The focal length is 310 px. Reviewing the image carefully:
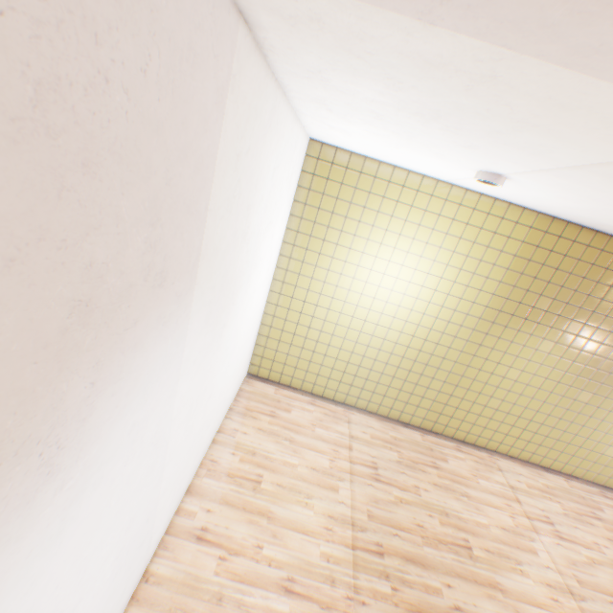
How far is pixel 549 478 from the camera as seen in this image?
6.00 m

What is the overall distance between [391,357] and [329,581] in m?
3.46

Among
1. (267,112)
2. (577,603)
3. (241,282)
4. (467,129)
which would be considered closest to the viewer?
(467,129)

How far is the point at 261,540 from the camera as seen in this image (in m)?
3.51

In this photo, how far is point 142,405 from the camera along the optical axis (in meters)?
1.72

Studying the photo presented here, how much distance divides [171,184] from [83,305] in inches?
24.2

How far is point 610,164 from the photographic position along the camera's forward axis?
1.81 metres

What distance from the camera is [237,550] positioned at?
3357 millimetres

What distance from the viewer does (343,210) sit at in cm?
497

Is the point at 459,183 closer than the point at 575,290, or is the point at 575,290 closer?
the point at 459,183

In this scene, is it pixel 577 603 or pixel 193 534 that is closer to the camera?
pixel 193 534

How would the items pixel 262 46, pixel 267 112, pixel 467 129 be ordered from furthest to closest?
pixel 267 112, pixel 467 129, pixel 262 46

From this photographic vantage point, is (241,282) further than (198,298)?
Yes

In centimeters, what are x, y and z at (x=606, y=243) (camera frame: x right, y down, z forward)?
(464, -97, 474)

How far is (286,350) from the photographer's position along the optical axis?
597 centimetres

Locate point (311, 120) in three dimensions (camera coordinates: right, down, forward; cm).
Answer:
(6, -201, 330)

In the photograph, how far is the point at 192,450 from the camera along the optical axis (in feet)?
11.2

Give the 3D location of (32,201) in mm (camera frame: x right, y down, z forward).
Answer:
(-656, -251, 733)

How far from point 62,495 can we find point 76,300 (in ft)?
2.83

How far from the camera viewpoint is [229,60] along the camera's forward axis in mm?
1463

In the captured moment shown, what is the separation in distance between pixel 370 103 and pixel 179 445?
10.4ft

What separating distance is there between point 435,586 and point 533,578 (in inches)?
61.9

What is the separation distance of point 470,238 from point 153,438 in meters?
5.05
